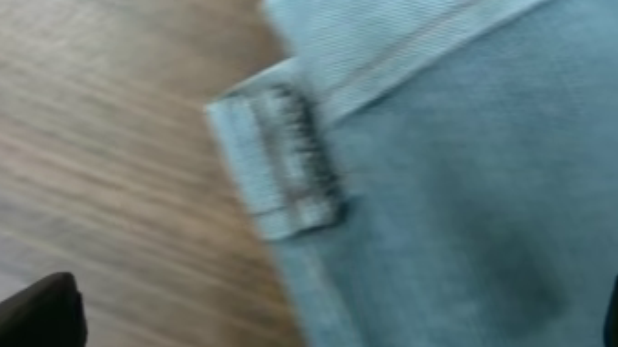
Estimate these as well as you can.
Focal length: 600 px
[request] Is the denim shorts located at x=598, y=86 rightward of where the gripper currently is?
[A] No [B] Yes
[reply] B
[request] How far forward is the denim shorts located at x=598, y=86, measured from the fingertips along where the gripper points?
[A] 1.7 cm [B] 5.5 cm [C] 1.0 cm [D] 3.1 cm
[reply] B
